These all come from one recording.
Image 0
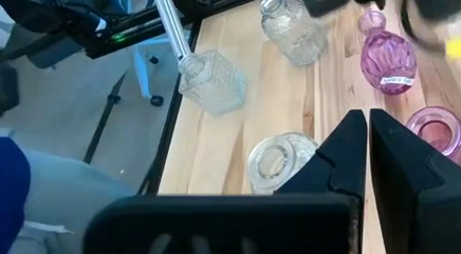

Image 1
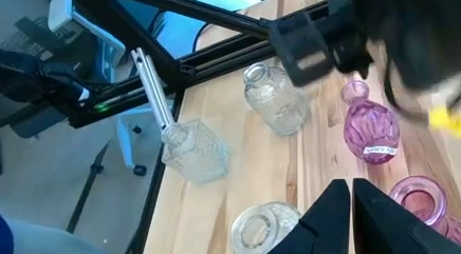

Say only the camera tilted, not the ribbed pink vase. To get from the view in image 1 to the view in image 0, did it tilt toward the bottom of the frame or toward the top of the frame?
Toward the bottom of the frame
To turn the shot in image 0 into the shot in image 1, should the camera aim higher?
Yes
